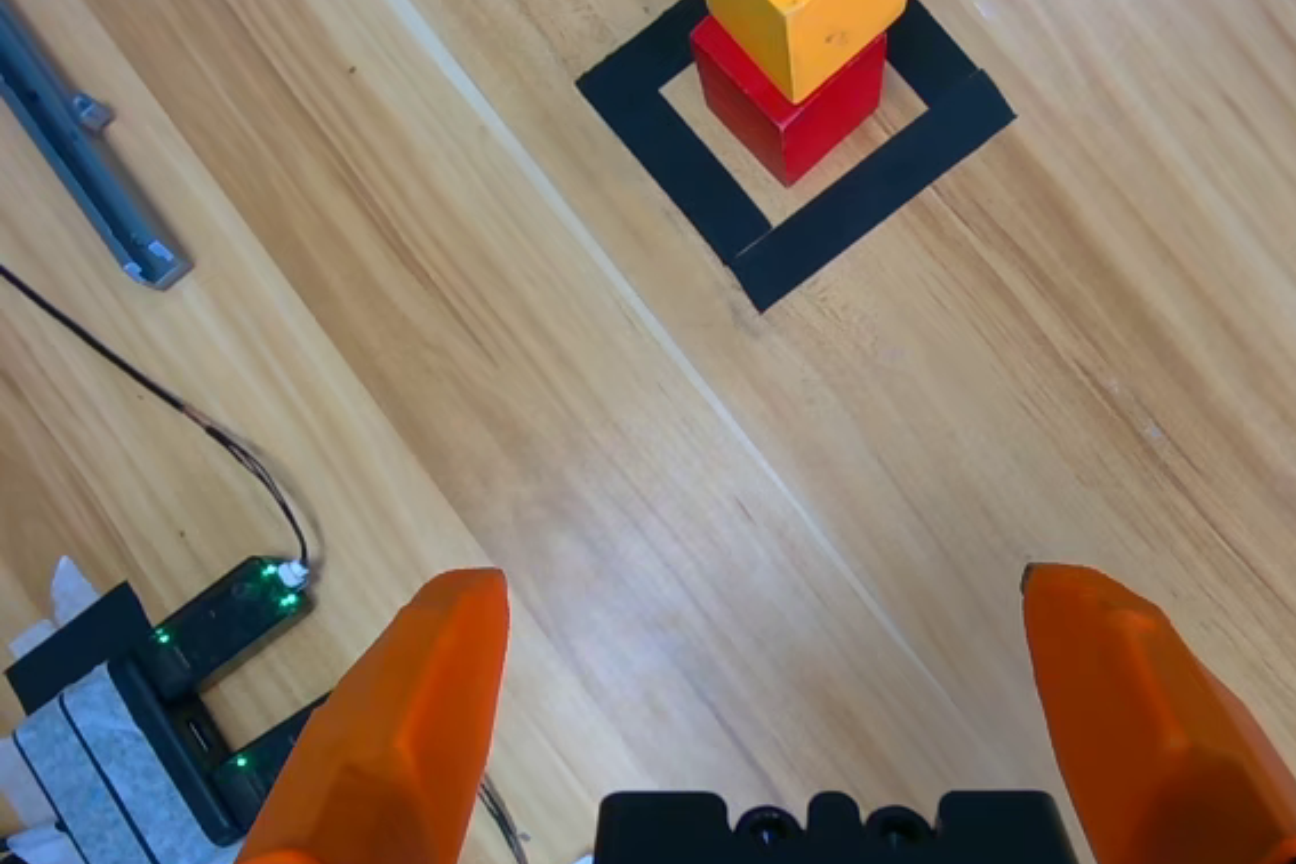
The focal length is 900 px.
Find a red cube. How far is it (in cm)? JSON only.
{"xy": [785, 133], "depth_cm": 25.3}
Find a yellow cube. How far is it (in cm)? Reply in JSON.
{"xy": [801, 26], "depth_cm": 21.5}
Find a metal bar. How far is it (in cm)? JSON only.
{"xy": [62, 117], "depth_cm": 29.9}
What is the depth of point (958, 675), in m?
0.28
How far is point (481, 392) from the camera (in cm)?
29.7
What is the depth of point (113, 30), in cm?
31.4
